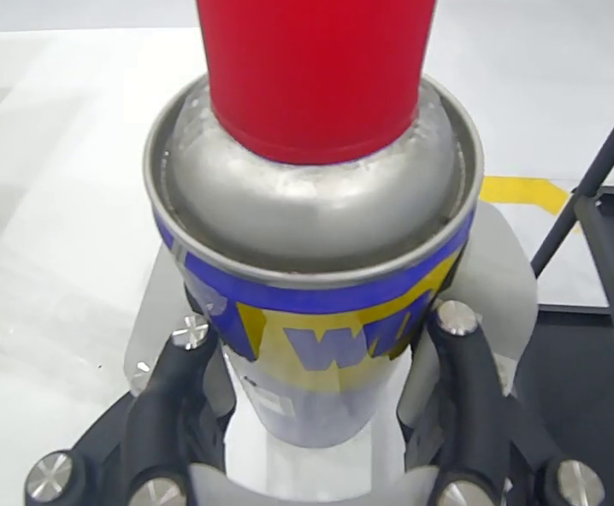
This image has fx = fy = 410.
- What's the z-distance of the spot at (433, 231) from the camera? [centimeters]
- 7.1cm
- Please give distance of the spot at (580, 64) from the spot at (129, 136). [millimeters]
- 1605mm
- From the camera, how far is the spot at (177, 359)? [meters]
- 0.086m
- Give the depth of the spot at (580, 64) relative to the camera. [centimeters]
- 133.1cm
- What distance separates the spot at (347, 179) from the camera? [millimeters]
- 64mm
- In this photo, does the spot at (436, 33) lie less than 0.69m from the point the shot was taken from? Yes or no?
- No
